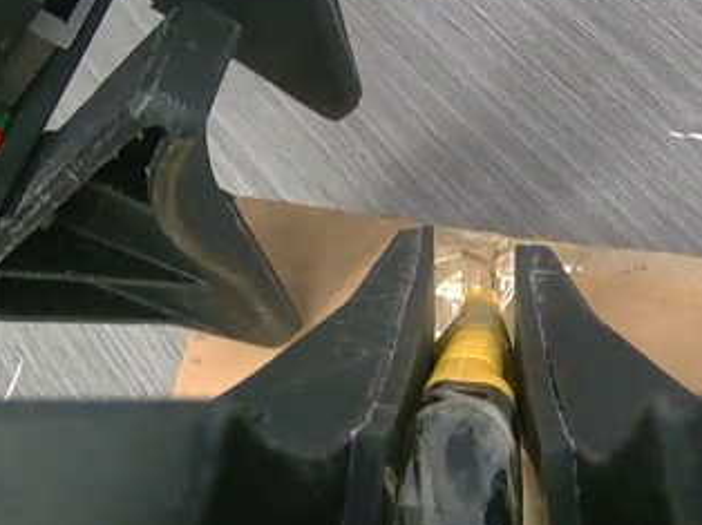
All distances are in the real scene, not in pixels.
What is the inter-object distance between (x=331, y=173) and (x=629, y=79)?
129 mm

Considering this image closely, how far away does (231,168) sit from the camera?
1.258 feet

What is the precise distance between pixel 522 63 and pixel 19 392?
0.24 meters

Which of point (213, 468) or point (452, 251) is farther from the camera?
point (452, 251)

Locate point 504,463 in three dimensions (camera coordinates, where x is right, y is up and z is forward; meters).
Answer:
(0.015, -0.019, 0.085)

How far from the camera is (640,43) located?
34.5 cm

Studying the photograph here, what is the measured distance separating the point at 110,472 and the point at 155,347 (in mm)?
342

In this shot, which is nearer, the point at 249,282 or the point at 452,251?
the point at 249,282

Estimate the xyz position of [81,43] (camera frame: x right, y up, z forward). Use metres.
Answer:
(-0.054, 0.045, 0.183)

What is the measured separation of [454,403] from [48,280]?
0.443 ft

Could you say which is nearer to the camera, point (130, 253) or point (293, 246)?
point (130, 253)

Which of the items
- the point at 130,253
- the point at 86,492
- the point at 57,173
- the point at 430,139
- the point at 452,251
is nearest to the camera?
the point at 86,492

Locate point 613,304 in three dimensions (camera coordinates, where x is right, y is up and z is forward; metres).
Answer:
(0.067, -0.011, 0.219)

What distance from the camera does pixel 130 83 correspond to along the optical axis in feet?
0.45

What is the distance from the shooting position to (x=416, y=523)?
0.08 m

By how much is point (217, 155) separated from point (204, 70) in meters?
0.25

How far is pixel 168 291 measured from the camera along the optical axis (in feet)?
0.70

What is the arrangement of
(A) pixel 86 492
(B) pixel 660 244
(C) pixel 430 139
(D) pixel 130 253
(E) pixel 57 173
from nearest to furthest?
(A) pixel 86 492, (E) pixel 57 173, (D) pixel 130 253, (B) pixel 660 244, (C) pixel 430 139

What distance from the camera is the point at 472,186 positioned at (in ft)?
1.15

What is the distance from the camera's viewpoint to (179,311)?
220mm

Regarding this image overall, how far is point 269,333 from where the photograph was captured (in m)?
0.23

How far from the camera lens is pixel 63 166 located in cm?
15.3

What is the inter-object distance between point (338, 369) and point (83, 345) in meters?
0.31
